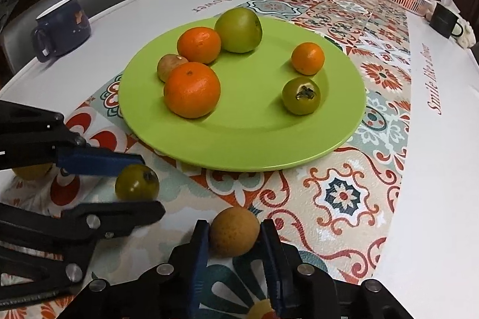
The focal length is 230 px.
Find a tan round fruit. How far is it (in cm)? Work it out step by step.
Location: (234, 228)
Edge pixels: (210, 232), (258, 232)
Size in the image = 258 - 210 = 48 px
Actual size ≈ 2.4 cm
Distance = focal length × actual size / size in the image = 230 × 2.4 / 48 = 11.5 cm
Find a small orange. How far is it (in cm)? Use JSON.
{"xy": [193, 87], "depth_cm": 14.3}
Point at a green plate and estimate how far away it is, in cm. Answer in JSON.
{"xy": [250, 132], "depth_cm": 15.6}
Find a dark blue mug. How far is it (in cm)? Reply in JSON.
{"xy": [62, 28], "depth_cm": 22.8}
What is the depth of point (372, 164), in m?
0.153
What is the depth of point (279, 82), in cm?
19.1
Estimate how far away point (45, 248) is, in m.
0.066
